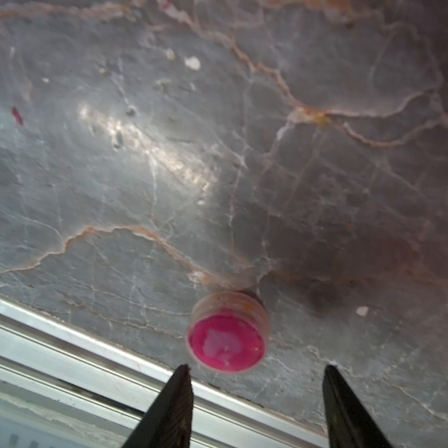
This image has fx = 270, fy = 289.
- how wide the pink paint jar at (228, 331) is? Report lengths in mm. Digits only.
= 31
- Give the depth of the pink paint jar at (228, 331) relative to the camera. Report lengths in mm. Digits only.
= 103
